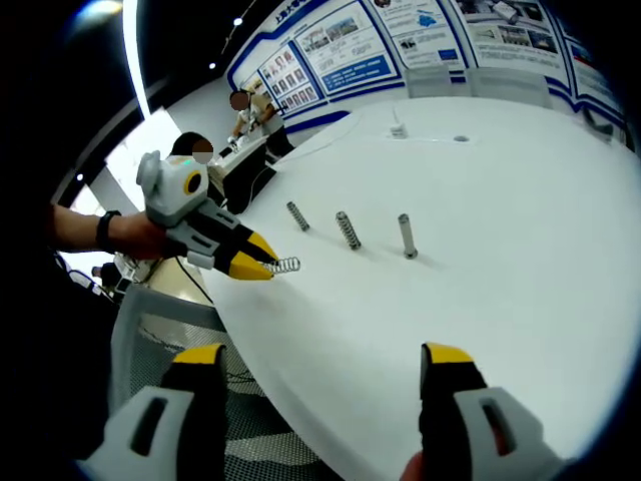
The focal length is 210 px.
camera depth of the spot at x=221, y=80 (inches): 126.5
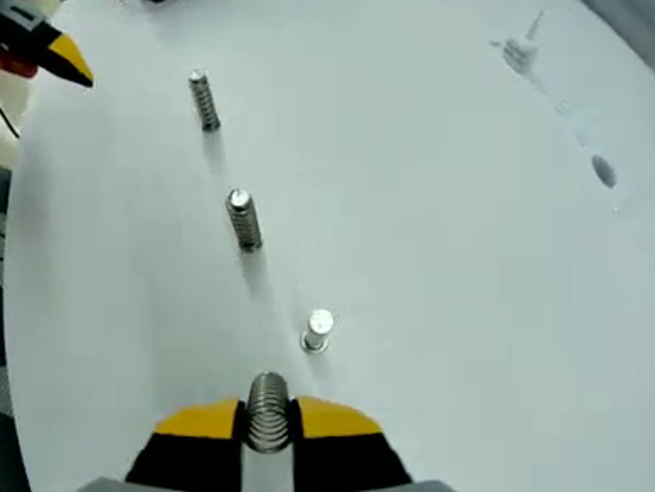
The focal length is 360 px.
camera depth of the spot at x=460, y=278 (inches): 9.5
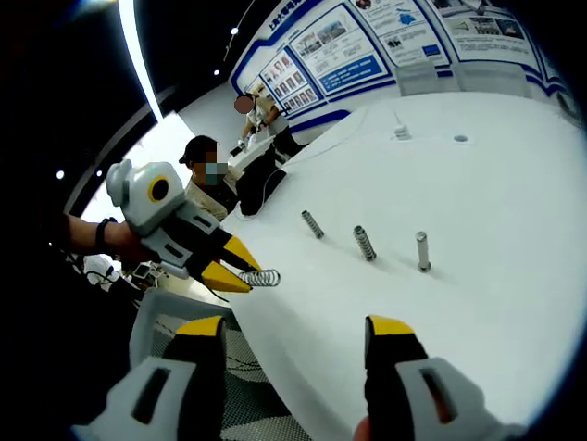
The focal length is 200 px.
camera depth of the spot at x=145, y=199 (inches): 5.9
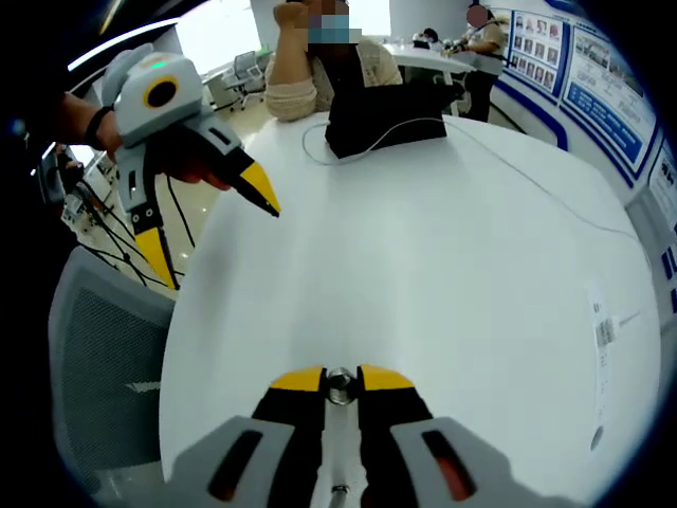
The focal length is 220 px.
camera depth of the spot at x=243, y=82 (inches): 92.6
